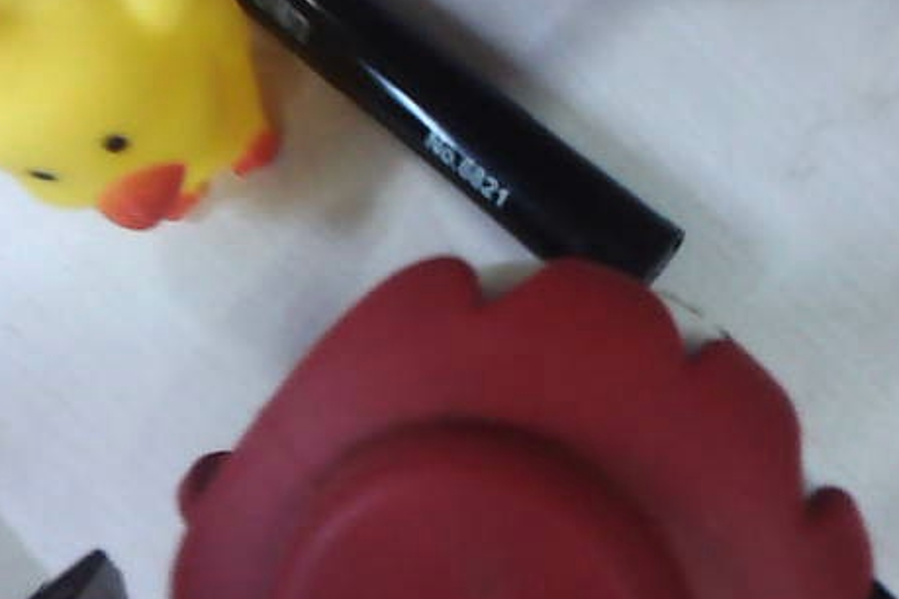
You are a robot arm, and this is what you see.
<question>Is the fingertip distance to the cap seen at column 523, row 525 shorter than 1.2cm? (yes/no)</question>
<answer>No</answer>
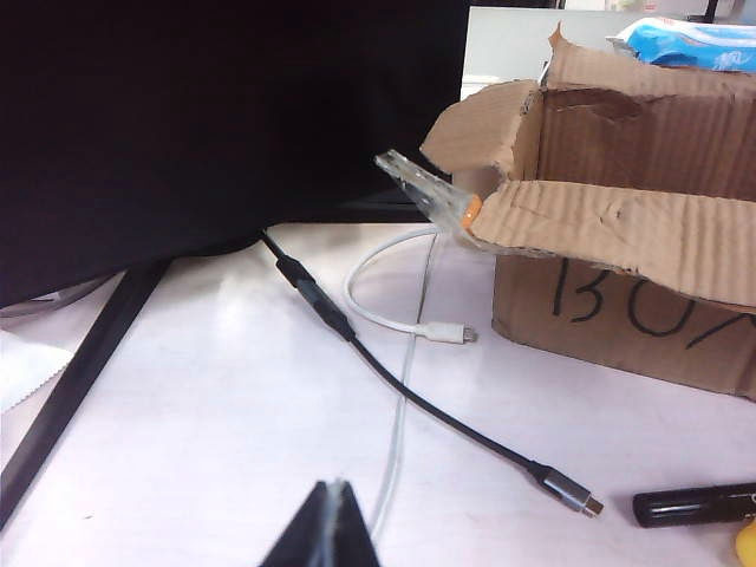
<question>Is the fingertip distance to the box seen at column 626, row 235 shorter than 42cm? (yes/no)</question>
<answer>Yes</answer>
